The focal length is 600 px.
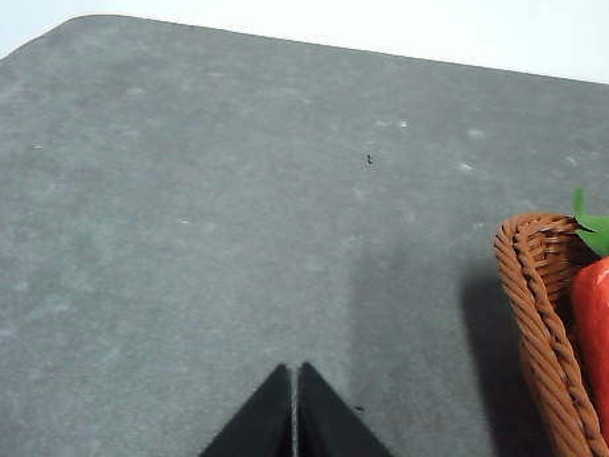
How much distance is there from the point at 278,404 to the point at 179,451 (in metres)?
0.16

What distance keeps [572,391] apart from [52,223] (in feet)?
0.96

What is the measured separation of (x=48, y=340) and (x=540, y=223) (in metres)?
0.24

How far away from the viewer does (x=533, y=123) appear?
0.59 metres

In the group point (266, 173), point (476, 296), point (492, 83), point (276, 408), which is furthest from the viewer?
point (492, 83)

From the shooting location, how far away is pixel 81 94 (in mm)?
523

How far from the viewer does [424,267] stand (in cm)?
36.8

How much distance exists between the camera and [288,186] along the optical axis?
432mm

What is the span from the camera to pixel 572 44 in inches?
27.46

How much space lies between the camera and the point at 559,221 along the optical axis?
30.0 cm

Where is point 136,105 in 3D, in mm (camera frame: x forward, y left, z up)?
(518, 144, 106)

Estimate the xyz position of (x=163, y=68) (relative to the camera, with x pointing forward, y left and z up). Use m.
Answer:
(0.605, 0.142, 0.161)

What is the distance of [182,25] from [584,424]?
2.182ft

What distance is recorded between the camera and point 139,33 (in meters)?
0.69

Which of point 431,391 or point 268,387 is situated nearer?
point 268,387

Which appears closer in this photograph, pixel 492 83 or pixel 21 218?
pixel 21 218

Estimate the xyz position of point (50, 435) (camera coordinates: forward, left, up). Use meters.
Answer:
(0.242, 0.102, -0.084)

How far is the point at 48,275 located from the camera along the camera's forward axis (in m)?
0.32

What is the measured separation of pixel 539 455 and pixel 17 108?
0.44m

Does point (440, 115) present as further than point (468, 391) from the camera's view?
Yes

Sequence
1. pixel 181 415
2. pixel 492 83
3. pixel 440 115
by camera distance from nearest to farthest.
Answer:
pixel 181 415 < pixel 440 115 < pixel 492 83

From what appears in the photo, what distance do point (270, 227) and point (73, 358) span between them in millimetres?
151

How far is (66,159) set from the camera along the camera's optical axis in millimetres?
425
